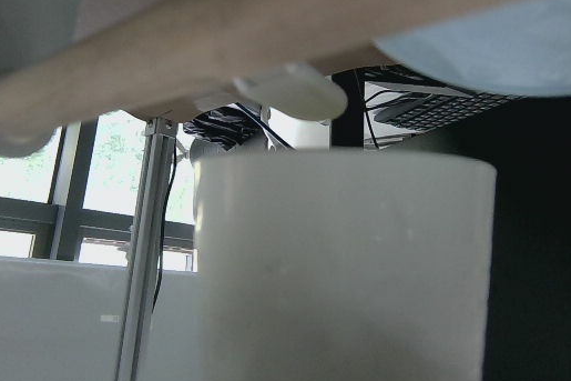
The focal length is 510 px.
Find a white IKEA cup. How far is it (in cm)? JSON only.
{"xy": [345, 259], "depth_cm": 8.4}
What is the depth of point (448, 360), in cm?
9.1
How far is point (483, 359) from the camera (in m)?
0.430
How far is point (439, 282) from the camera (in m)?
0.089
